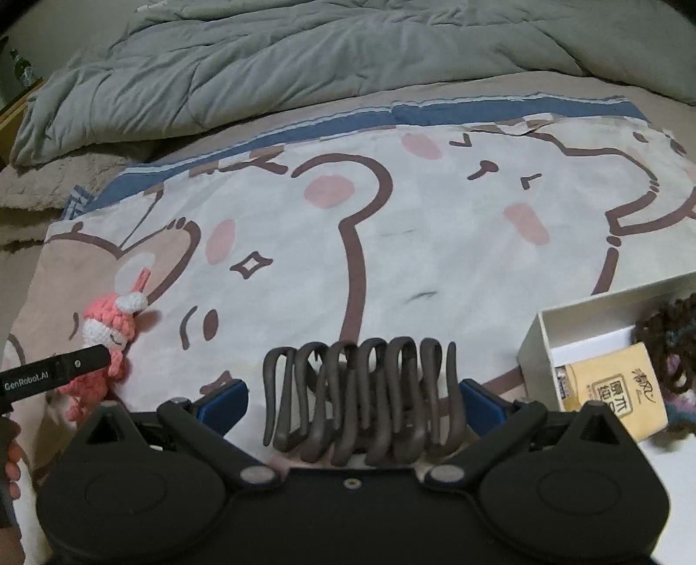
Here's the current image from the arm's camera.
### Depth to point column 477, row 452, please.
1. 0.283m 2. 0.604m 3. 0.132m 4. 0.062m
4

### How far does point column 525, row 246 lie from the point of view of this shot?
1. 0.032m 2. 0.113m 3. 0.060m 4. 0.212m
4

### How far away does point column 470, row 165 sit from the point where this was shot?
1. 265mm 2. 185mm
1

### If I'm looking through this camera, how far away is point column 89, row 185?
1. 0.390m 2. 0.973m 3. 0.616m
1

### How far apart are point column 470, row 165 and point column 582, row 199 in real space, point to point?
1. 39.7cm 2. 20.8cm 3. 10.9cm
3

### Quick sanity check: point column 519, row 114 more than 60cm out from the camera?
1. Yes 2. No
2

